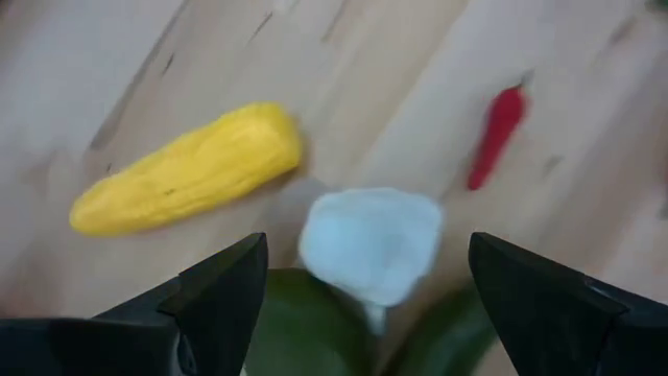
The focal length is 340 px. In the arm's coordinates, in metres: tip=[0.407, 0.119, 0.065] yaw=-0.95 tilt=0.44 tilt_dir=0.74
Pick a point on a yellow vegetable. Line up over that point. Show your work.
Yellow vegetable: at (235, 153)
Where the gripper would land: (367, 246)
Error right in the picture: about -0.055 m
Error up in the picture: about 0.038 m
Picture right, in the arm's axes = (cos(yaw), sin(yaw)) = (cos(-0.95), sin(-0.95)) = (0.582, -0.813)
Picture up, in the arm's axes = (-sin(yaw), cos(yaw)) = (0.813, 0.582)
Move = error right * picture right + error up * picture up = -0.055 * (0.582, -0.813) + 0.038 * (0.813, 0.582) = (-0.001, 0.067) m
Goal = tip + move = (0.407, 0.119) + (-0.001, 0.067) = (0.406, 0.186) m
Distance to move = sqrt((-0.001)^2 + 0.067^2) = 0.067 m
Lined up to begin with (within 0.02 m)? 0.067 >= 0.02, so no
